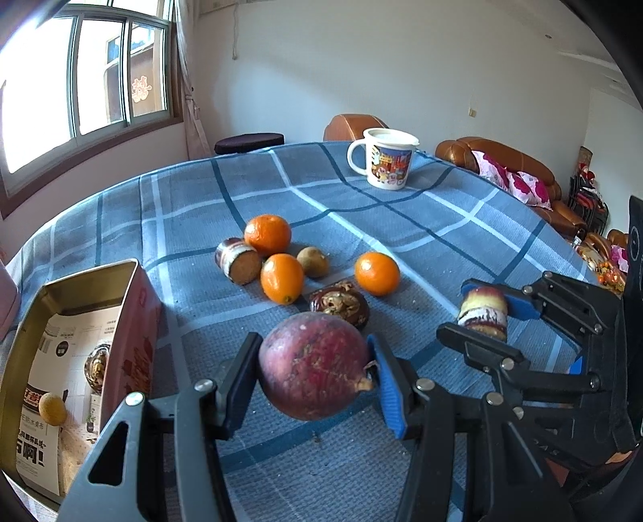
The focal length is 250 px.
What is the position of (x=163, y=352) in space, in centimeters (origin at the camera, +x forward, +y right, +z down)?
(14.9, -11.0, 5.7)

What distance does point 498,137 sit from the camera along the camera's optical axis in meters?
1.963

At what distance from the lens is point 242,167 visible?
360 mm

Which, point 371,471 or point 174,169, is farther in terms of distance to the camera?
point 174,169

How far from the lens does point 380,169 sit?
38.2cm

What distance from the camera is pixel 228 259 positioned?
19.3cm

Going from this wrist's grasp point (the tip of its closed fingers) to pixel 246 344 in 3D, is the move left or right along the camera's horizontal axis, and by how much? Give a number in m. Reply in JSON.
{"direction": "left", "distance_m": 0.029}

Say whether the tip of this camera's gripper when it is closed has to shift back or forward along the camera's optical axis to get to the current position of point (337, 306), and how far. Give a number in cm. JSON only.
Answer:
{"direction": "forward", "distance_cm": 2.7}

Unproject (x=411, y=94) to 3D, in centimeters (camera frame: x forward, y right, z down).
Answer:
(180.7, 96.8, -179.1)

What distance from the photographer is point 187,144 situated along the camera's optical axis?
6.030 feet

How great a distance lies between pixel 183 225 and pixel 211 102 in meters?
2.402

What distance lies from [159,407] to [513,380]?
148 millimetres

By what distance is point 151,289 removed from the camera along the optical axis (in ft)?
0.552

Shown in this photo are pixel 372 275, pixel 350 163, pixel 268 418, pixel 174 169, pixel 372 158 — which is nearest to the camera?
pixel 268 418

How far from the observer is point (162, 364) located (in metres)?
0.141

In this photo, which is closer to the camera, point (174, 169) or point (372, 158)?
point (174, 169)

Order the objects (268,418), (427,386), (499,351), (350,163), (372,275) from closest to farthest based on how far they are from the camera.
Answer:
1. (427,386)
2. (499,351)
3. (268,418)
4. (372,275)
5. (350,163)

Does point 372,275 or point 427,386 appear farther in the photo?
point 372,275

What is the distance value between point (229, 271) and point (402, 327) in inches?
5.69

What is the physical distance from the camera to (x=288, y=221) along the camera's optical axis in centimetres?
29.6

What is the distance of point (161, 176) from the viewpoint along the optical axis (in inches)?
12.17

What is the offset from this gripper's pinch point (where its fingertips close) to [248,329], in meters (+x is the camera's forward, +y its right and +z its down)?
(0.041, -0.047, 0.005)

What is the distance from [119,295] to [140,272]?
0.055 metres

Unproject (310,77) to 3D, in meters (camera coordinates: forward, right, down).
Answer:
(1.746, -0.039, -1.841)

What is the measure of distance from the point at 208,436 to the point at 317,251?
174 millimetres

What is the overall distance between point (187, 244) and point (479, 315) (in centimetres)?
27.8

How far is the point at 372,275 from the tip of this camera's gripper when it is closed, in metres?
0.082
